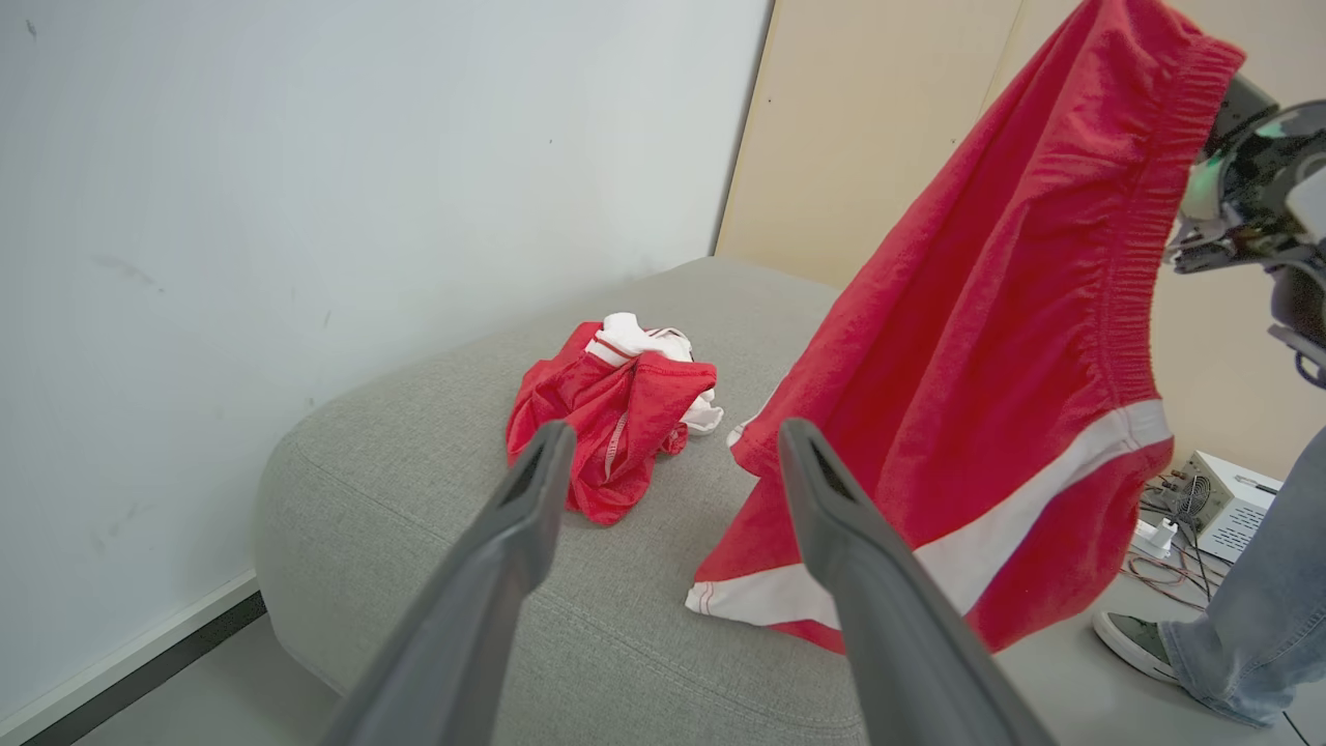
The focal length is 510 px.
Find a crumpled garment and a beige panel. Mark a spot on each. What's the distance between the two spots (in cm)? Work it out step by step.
Crumpled garment: at (610, 413), depth ≈ 39.4 cm
Beige panel: at (881, 134), depth ≈ 124.3 cm
Gap across the image ≈ 89.1 cm
Depth gap = 124.3 - 39.4 = 84.9 cm
Distance = √(gap across the image² + depth gap²) = √(89.1² + 84.9²) = 123.1 cm
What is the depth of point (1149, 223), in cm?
18.8
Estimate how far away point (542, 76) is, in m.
0.71
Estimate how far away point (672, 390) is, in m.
0.39
